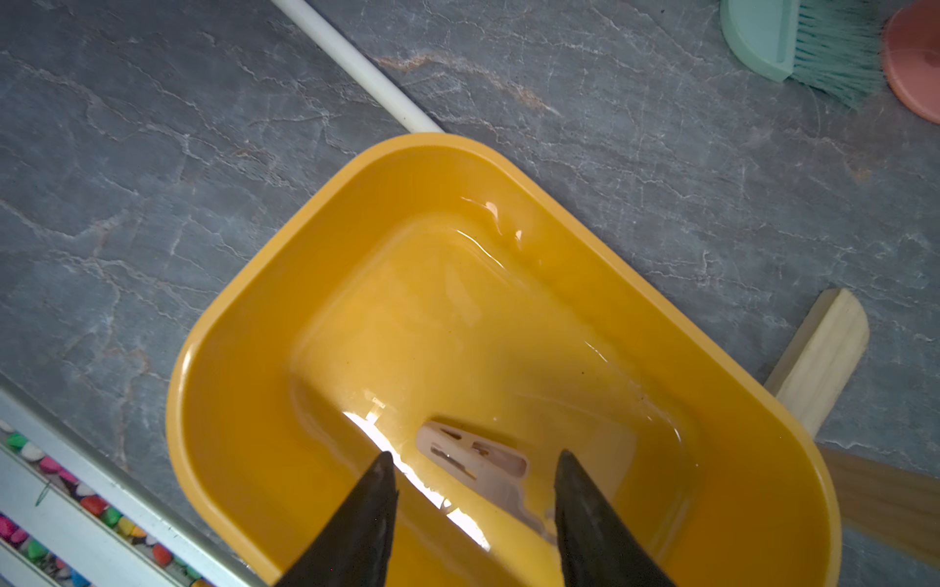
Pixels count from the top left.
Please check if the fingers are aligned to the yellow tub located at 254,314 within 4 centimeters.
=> nope
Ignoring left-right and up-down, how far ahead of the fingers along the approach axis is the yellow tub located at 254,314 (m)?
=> ~0.051 meters
